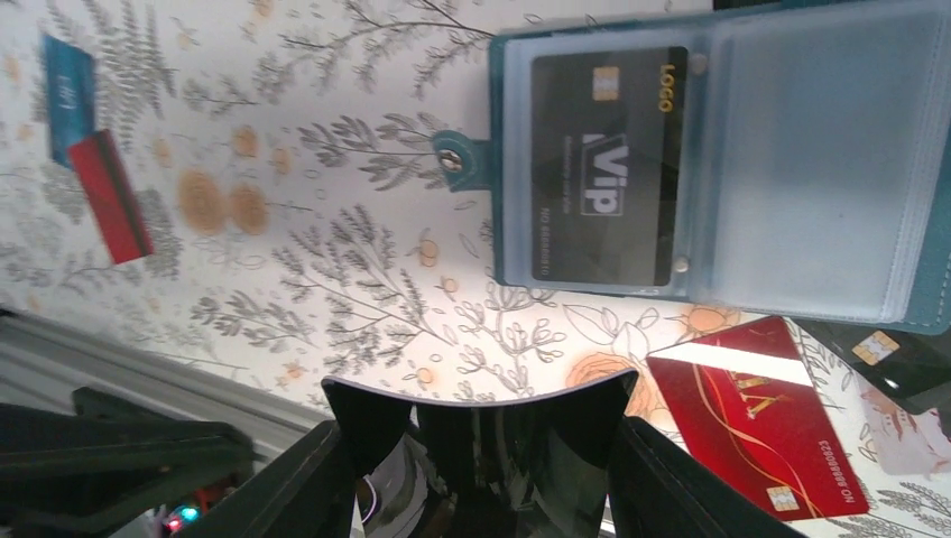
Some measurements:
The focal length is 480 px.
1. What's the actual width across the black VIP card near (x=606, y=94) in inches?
2.1
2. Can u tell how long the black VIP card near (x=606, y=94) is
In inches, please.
3.3
